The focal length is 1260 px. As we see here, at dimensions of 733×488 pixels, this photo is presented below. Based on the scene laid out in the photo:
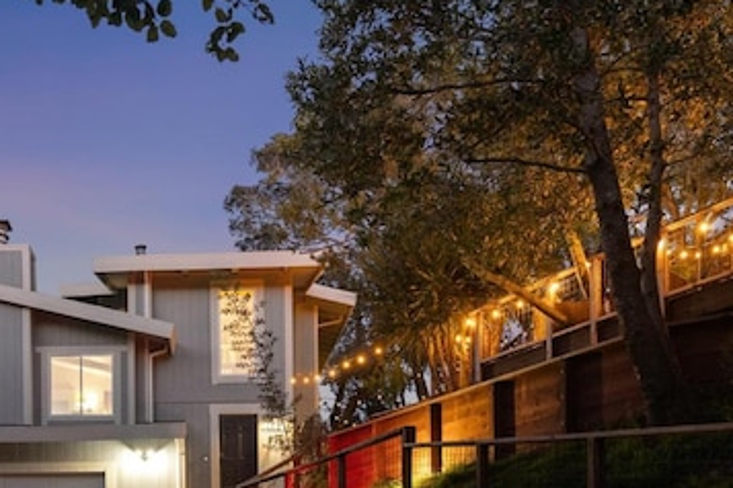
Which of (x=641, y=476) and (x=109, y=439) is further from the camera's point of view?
(x=109, y=439)

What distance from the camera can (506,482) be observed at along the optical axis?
12.1 metres

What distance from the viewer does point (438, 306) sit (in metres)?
19.9

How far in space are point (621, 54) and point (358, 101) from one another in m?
2.75

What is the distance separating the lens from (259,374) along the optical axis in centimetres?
2477

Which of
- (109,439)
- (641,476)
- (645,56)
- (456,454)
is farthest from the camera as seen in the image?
(109,439)

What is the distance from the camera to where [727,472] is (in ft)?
30.3

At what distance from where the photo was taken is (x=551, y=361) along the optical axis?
16201mm

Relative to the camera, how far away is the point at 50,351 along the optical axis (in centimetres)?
2532

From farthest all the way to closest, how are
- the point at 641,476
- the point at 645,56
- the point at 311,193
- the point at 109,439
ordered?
the point at 311,193, the point at 109,439, the point at 645,56, the point at 641,476

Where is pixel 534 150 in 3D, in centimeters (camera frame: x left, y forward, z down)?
(-203, 1549, -113)

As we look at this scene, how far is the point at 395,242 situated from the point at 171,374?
11176mm

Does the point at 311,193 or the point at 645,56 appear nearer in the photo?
the point at 645,56

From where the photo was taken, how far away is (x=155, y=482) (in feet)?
81.7

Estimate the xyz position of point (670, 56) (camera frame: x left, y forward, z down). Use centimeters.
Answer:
(-281, 1203, -175)

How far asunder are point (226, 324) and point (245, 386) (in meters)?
1.36

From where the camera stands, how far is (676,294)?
16.2m

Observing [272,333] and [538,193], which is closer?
[538,193]

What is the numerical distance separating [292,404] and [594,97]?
13.0 m

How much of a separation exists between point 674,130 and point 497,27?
5833 millimetres

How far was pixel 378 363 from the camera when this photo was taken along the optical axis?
28.4 meters

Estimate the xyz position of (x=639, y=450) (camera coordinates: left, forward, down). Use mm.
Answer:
(-2298, 10835, 1747)

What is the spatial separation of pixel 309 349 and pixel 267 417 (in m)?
2.98
